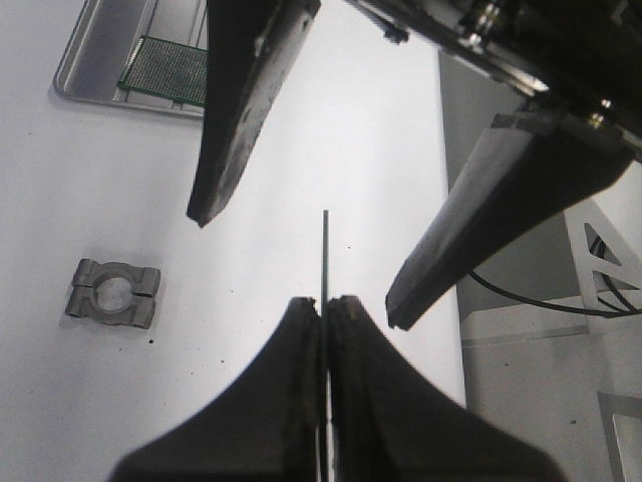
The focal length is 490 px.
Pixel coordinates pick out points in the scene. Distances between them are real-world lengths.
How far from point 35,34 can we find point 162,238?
0.224m

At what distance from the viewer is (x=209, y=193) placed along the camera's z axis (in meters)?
0.134

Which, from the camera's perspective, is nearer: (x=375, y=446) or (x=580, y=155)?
(x=375, y=446)

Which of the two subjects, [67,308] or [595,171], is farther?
[67,308]

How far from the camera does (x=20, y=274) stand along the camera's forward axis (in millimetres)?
332

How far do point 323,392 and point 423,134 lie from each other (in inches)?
13.99

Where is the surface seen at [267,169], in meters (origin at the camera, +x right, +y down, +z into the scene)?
(-0.044, -0.040, 0.396)

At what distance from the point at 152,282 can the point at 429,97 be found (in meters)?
0.289

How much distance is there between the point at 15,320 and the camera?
31.9 cm

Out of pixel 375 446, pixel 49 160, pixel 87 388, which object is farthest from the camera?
pixel 49 160

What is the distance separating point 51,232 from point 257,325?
15.9 cm

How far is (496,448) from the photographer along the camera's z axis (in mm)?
60

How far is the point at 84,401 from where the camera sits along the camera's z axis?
304 millimetres

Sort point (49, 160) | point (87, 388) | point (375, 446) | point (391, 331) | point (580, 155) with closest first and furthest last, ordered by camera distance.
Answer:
point (375, 446)
point (580, 155)
point (87, 388)
point (391, 331)
point (49, 160)

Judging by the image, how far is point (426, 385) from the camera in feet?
0.265

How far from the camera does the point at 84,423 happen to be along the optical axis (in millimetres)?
299

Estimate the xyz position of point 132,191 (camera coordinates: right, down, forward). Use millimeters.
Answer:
(-142, -21, 371)

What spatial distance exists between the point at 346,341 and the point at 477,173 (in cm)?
6.7

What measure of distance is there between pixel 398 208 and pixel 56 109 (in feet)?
0.927

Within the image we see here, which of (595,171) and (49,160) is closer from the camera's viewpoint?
(595,171)

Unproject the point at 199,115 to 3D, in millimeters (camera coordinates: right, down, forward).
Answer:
(-100, -84, 404)

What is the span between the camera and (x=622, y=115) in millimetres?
106

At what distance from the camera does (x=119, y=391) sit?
0.309 meters
